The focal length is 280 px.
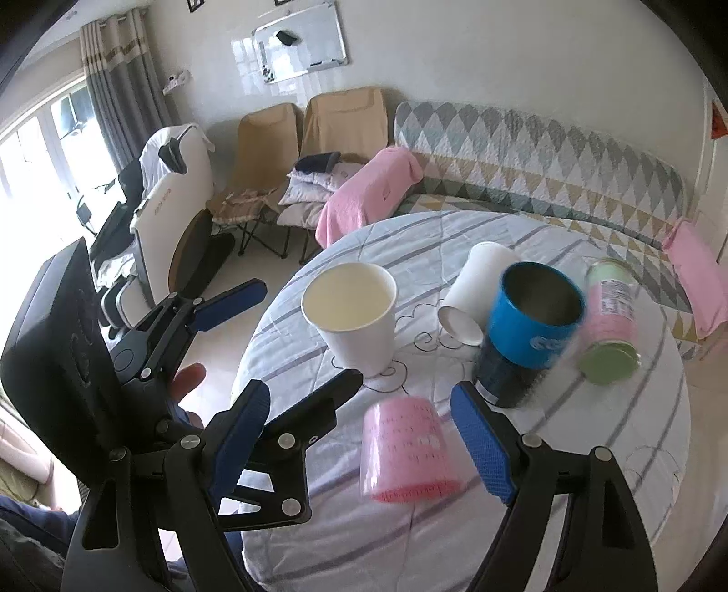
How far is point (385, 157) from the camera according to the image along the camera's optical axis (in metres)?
1.062

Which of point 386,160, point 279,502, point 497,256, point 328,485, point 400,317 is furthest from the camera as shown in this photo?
point 386,160

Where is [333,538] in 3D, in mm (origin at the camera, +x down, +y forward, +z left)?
(170, 159, 19)

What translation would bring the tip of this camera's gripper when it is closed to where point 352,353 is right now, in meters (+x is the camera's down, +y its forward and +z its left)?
(-0.005, 0.087, 0.006)

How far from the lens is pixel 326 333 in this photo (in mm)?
197

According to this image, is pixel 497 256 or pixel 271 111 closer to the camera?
pixel 497 256

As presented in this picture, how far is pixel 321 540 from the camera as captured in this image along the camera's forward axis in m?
0.159

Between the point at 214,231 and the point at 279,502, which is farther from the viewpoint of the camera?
the point at 214,231

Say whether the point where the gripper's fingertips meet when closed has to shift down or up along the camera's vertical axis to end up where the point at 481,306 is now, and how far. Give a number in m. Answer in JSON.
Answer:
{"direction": "up", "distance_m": 0.042}

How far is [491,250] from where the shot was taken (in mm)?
250

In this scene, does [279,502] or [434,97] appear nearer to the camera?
[279,502]

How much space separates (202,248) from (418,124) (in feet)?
4.630

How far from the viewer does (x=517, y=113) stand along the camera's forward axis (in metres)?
0.882

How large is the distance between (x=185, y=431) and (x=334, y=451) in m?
0.142

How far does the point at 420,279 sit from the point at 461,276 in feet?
0.258

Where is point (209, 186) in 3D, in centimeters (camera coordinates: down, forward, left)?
(-84.5, 154.9, 99.6)

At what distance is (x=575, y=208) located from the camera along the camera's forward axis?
0.919 m

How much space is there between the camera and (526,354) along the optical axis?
15.7 centimetres

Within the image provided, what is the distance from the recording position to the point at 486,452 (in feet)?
0.252

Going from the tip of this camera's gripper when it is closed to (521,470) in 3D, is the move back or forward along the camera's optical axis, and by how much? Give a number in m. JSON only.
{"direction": "back", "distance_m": 0.068}

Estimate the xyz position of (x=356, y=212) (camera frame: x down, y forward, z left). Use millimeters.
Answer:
(-311, 841, 9)

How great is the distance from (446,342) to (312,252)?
56.52 inches

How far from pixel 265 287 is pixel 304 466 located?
4.81 inches

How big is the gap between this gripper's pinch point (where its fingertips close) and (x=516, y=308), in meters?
0.102

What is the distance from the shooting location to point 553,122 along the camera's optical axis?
0.814 metres

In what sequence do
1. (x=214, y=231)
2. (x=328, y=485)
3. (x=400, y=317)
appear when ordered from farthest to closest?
(x=214, y=231) → (x=400, y=317) → (x=328, y=485)

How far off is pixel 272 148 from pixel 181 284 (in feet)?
3.295
